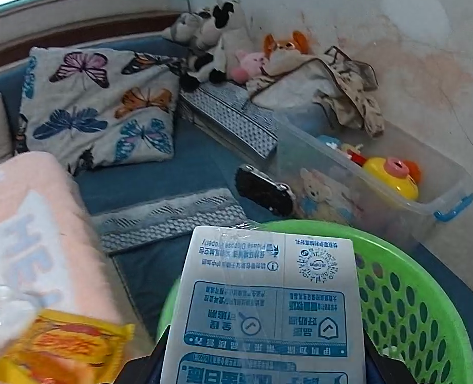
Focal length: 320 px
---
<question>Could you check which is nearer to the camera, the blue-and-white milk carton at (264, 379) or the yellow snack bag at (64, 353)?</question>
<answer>the blue-and-white milk carton</answer>
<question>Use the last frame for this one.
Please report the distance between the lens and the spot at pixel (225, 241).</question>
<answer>11.4 centimetres</answer>
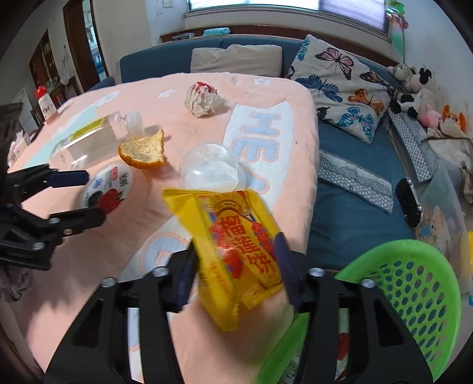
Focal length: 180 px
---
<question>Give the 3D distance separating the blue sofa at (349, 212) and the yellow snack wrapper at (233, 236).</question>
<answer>50.4 centimetres</answer>
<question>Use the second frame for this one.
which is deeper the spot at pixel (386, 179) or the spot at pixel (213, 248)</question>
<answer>the spot at pixel (386, 179)</answer>
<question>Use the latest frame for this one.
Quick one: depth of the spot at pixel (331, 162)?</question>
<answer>61.7 centimetres</answer>
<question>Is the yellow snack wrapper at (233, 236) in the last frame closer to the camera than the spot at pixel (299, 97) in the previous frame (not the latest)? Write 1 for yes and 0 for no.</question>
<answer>1</answer>
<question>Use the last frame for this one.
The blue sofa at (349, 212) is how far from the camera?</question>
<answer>48.0 centimetres</answer>
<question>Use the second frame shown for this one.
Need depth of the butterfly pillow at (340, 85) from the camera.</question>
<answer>70.6 centimetres</answer>
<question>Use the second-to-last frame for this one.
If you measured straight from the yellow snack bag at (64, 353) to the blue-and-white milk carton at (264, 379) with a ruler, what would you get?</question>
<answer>15.4 centimetres</answer>
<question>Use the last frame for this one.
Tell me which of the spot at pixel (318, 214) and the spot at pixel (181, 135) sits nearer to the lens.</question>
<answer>the spot at pixel (181, 135)</answer>
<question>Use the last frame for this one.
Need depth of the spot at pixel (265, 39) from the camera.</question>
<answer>80.4 centimetres</answer>
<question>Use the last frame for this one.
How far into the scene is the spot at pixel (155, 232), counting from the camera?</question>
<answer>15.1 centimetres</answer>
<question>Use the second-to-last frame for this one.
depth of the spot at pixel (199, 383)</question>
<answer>7.7 centimetres</answer>
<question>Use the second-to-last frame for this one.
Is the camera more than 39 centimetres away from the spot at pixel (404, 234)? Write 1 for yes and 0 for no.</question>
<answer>1</answer>
